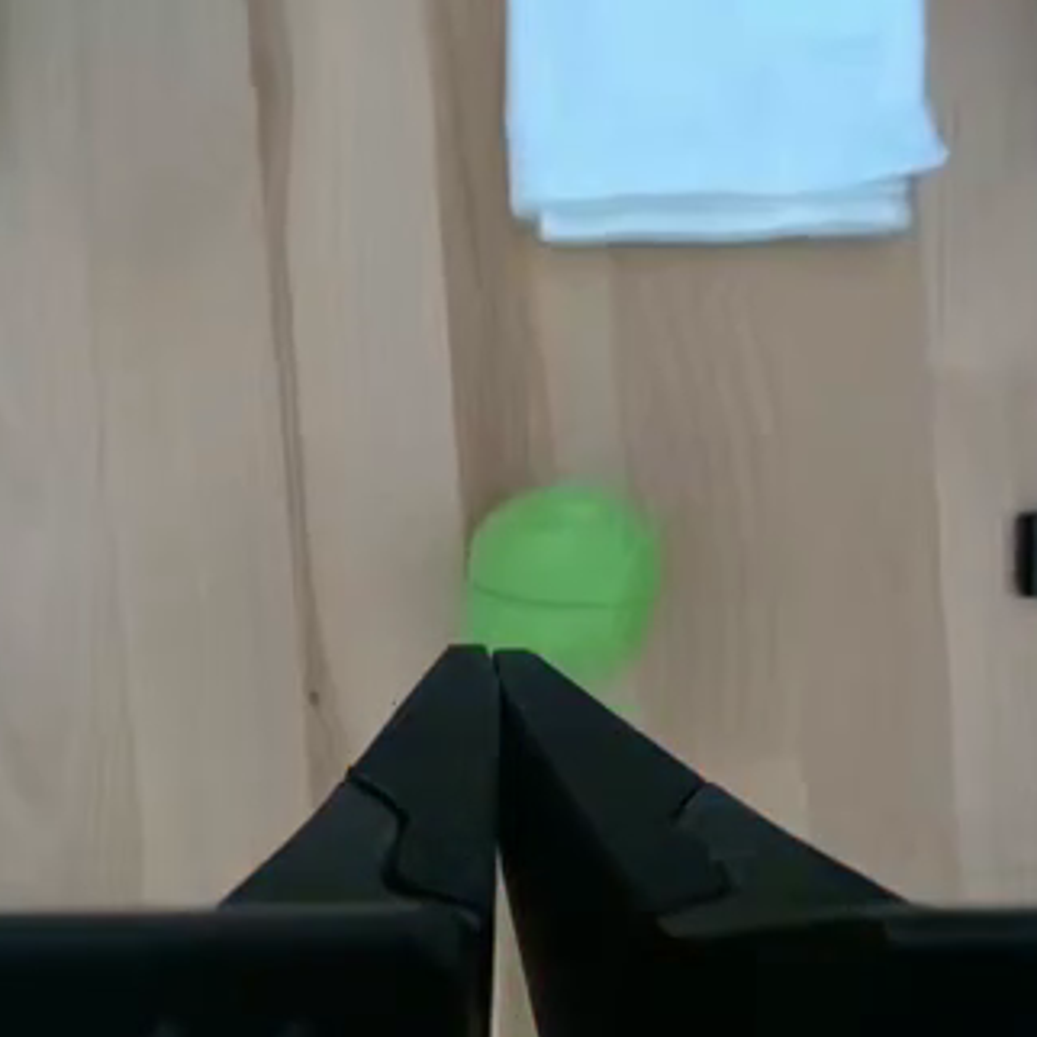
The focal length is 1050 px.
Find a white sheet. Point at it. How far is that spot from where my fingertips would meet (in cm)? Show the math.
Where the fingertips would meet: at (501, 704), depth ≈ 11.0 cm
White sheet: at (719, 78), depth ≈ 27.3 cm
Forward = object depth − fingertip depth = 27.3 − 11.0 = 16.3 cm
Right of the fingertips ≈ 7.3 cm
Down from the fingertips ≈ -13.5 cm
Total distance = √(forward² + right² + down²) = √(16.3² + 7.3² + (-13.5)²) = 22.4 cm
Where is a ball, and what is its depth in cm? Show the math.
Position in the image: (565, 568)
Opposite edges: (470, 538), (649, 609)
Apparent span = √((649 − 470)² + (609 − 538)²) = 193 px
True span ≈ 4.7 cm
Depth = focal length × true span / apparent span = 1050 × 4.7 / 193 = 25.6 cm
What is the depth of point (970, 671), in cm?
29.7
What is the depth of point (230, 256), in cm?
27.3
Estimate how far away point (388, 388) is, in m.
0.28
